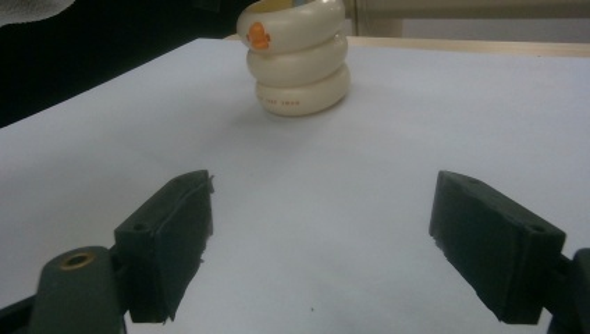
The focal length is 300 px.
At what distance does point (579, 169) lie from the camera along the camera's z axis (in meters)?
0.20

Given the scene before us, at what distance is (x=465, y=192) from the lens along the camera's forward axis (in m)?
0.08

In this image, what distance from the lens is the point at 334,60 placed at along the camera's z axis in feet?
0.93

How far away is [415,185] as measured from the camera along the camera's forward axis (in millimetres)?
212

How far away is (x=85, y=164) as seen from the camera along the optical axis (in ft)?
1.02

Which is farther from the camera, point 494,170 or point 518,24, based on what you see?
point 518,24

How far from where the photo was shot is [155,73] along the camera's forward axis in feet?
1.61

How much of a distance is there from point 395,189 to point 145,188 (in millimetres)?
207

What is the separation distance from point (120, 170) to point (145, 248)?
0.27 meters

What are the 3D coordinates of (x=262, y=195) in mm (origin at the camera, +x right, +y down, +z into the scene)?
(-24, 21, 231)

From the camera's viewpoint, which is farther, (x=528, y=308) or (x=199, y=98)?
(x=199, y=98)

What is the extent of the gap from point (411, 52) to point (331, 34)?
0.16 meters

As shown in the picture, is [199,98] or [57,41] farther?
[57,41]

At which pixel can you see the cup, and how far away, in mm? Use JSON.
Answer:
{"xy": [295, 59], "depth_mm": 269}

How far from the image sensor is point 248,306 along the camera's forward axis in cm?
16.6

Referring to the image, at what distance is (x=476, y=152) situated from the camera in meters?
0.23

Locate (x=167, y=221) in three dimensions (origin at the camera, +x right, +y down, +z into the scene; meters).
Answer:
(-0.028, 0.012, 0.067)

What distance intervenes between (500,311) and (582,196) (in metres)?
0.17
